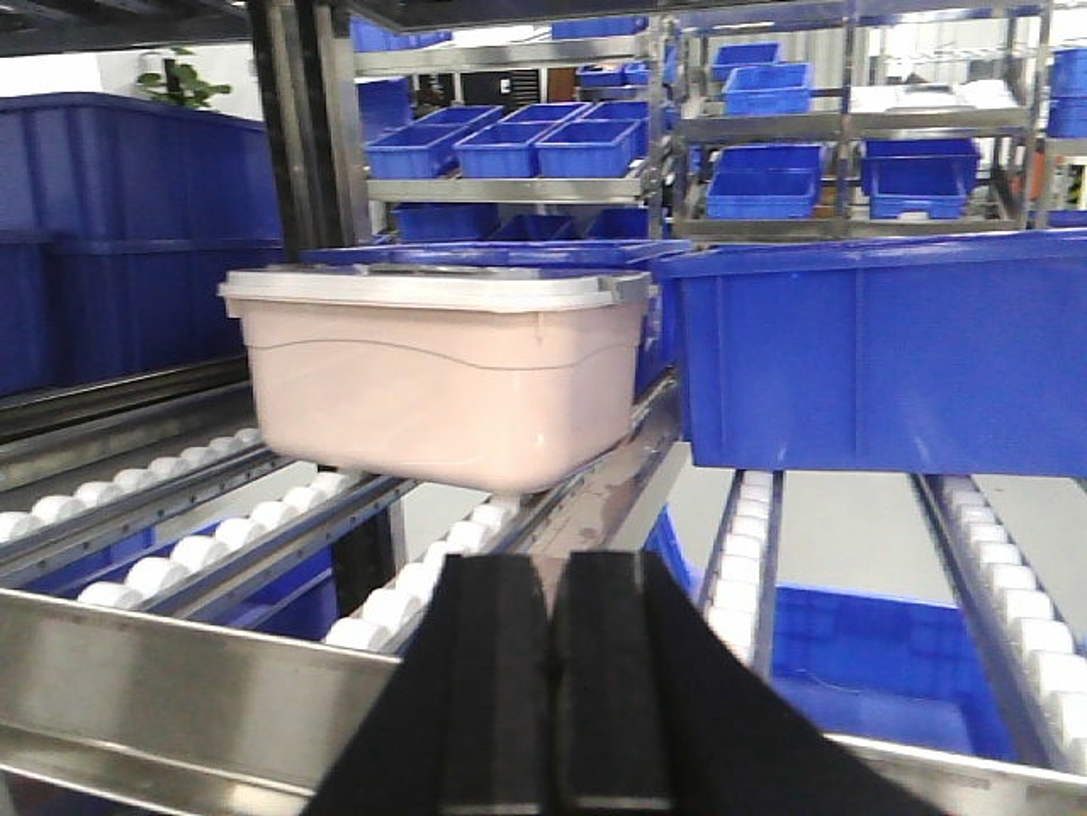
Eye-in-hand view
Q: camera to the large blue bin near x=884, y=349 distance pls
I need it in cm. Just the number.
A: 63.3
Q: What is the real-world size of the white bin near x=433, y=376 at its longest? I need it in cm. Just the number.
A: 30.0
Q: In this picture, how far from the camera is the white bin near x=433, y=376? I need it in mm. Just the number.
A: 585
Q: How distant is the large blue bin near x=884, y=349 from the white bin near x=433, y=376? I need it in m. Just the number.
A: 0.336
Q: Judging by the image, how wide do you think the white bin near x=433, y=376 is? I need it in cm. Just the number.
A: 15.1
